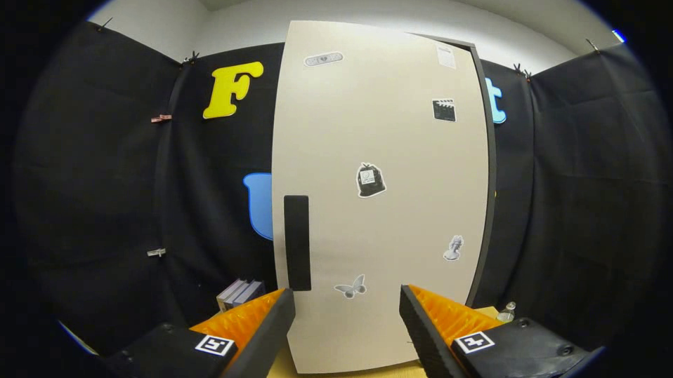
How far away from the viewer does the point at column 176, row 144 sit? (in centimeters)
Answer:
approx. 87.5 centimeters
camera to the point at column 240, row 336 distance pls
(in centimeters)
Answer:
approx. 8.1 centimeters
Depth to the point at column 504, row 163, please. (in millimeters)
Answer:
approx. 885 millimeters
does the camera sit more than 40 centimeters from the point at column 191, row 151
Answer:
yep
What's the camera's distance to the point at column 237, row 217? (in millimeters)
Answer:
approx. 897 millimeters
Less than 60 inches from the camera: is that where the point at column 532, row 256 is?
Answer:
yep
